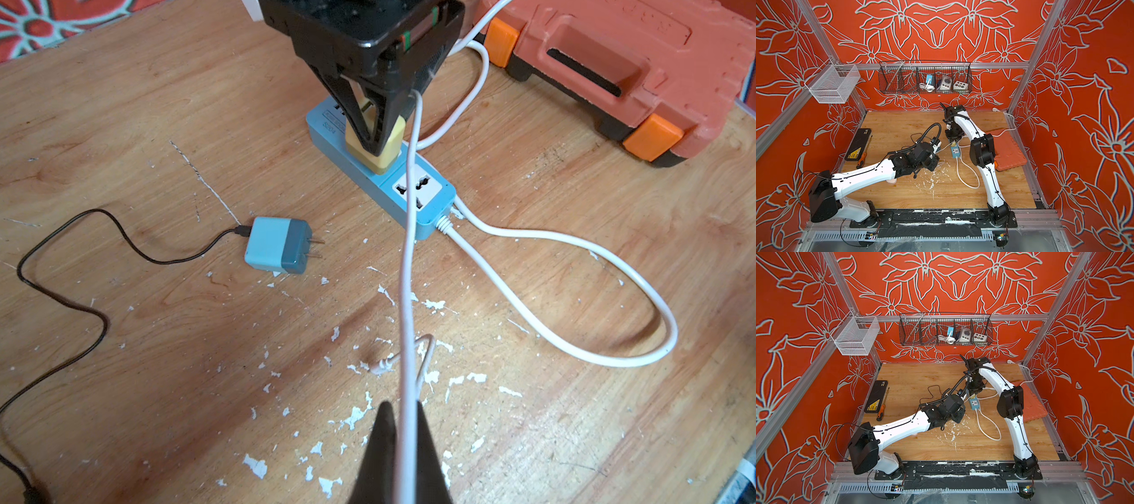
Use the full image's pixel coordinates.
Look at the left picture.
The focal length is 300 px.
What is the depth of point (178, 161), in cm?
30.0
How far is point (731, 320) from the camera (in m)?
0.276
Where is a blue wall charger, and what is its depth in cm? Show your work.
Location: (276, 246)
Edges: (273, 271), (283, 218)
Apparent span = √((283 − 273)² + (271 − 218)²) = 54 px
Real span ≈ 4.3 cm
Distance = focal length × real span ÷ apparent span = 300 × 4.3 ÷ 54 = 23.9 cm
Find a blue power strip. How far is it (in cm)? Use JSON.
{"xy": [423, 205], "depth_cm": 26.4}
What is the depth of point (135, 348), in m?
0.241
